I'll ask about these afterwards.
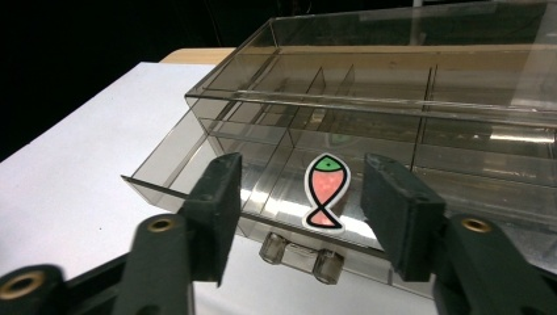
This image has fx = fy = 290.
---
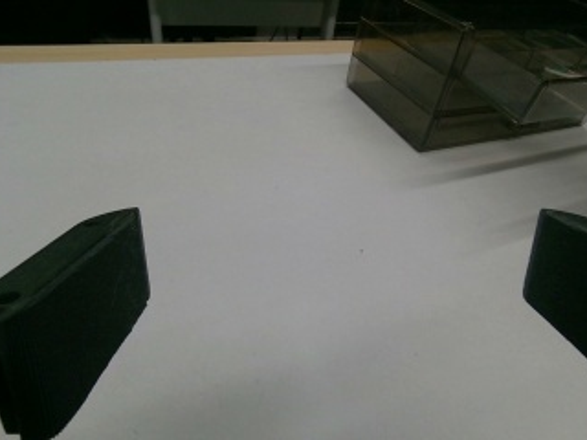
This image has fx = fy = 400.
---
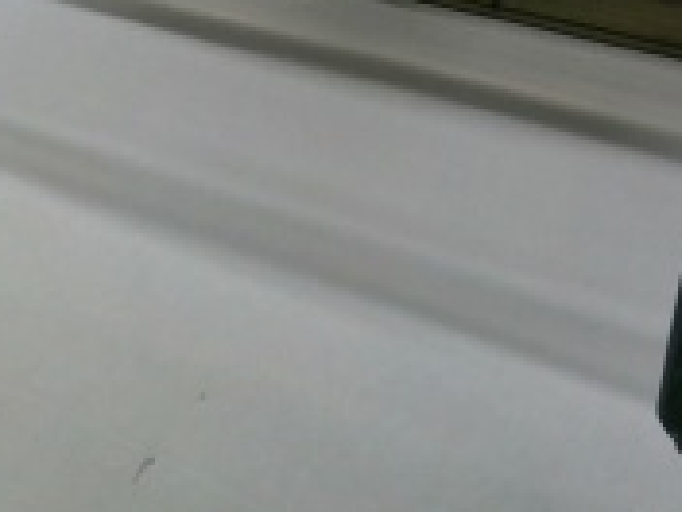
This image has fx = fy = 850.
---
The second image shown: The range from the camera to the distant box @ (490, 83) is 27.7 cm.
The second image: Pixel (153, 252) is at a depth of 22.9 cm.
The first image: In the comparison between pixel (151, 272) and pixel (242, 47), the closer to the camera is pixel (151, 272).
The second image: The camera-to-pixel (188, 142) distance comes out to 31.4 cm.
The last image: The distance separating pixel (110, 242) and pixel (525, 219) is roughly 10.0 cm.
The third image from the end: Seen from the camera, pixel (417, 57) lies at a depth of 22.9 cm.
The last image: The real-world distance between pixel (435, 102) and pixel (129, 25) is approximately 9.9 cm.
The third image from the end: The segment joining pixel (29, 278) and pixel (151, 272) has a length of 2.3 cm.
